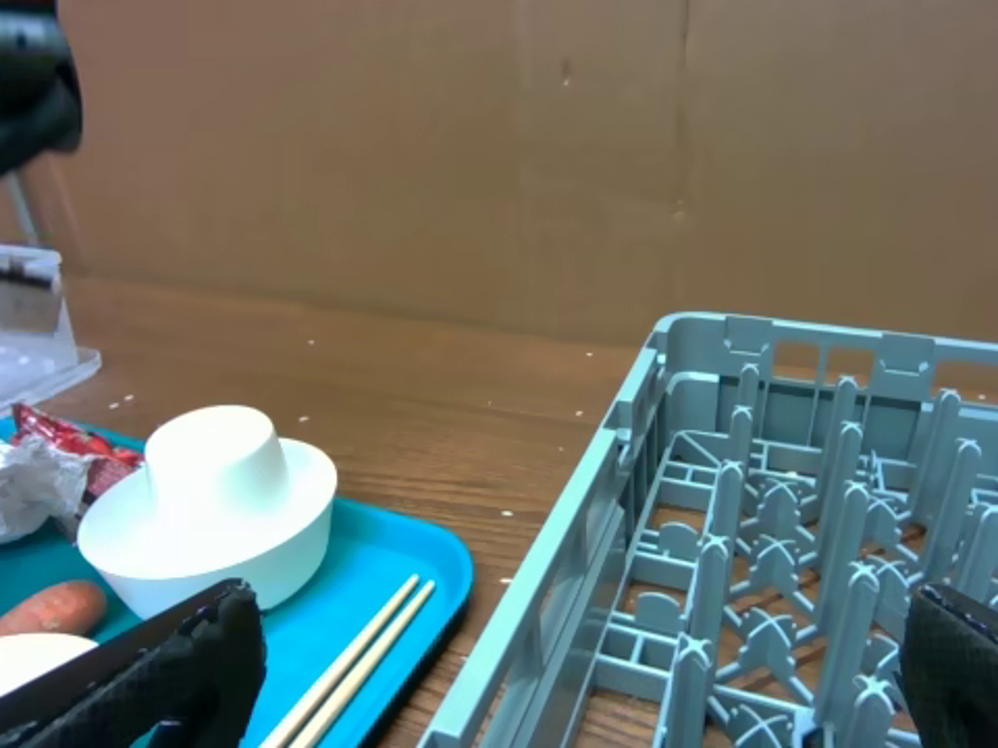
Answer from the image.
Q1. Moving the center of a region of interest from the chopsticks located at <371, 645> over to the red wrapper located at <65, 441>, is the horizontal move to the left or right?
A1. left

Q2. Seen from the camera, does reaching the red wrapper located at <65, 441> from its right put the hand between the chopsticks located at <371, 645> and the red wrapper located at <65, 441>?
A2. yes

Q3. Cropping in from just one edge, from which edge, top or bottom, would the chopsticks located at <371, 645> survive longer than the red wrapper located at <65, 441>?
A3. top

